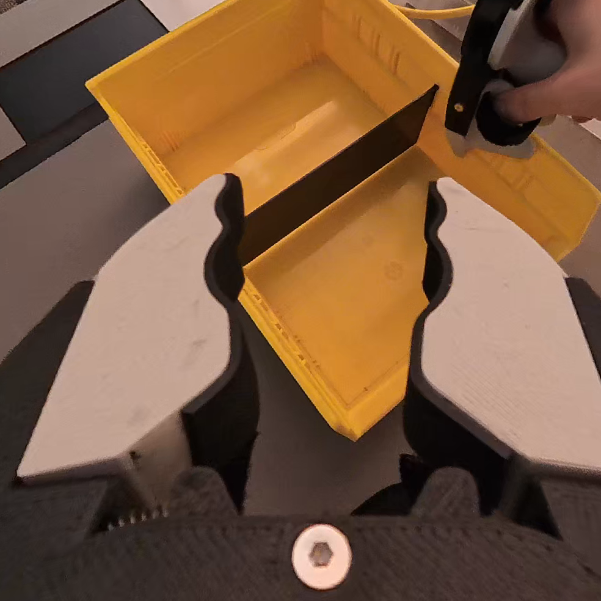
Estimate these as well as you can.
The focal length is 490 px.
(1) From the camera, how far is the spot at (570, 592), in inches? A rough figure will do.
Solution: Approximately 2in.
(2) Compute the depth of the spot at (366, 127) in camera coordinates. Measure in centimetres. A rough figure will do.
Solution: Roughly 42cm.
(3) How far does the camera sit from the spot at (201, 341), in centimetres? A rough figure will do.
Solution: Roughly 8cm.
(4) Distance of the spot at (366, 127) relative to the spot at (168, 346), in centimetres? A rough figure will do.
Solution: They're about 38cm apart.
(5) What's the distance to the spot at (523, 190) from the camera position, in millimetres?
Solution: 333mm or so.
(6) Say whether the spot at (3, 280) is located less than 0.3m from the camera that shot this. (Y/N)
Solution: N
